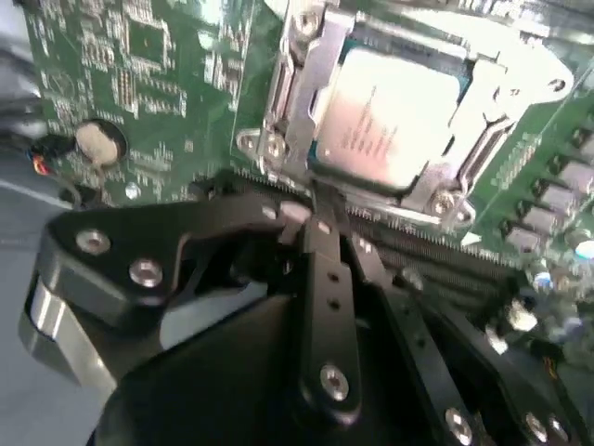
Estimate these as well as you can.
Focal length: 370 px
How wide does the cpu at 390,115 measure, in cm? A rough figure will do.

Looks like 4 centimetres.

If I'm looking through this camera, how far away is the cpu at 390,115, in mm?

That's 127 millimetres.

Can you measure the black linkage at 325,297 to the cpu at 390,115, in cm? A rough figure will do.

approx 7 centimetres

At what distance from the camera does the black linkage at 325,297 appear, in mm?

It's about 86 millimetres away.

